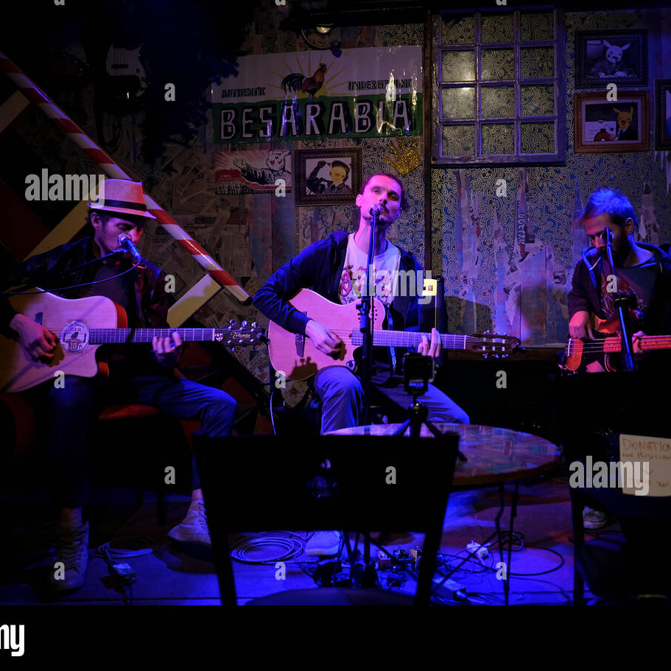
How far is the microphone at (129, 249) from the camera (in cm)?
357.0
